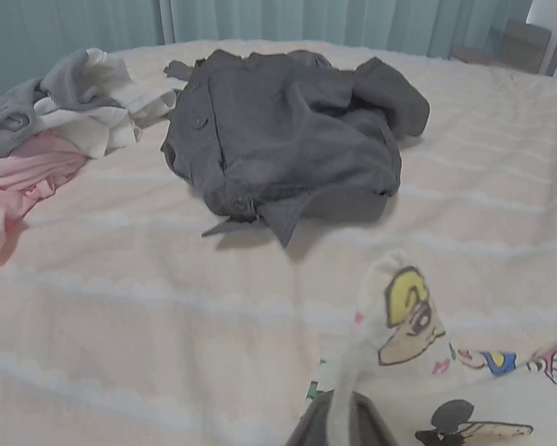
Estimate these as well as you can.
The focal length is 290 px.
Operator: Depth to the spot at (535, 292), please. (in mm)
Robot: Depth: 176mm.
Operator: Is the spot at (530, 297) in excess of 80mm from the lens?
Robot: yep
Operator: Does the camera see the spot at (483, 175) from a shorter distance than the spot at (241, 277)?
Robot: nope
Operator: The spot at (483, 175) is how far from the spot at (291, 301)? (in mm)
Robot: 297mm or so.
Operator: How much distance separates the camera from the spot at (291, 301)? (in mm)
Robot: I'd say 193mm.
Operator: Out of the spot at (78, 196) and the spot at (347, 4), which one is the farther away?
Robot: The spot at (347, 4), by depth.
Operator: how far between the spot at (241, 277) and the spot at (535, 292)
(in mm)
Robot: Best guess: 241mm.
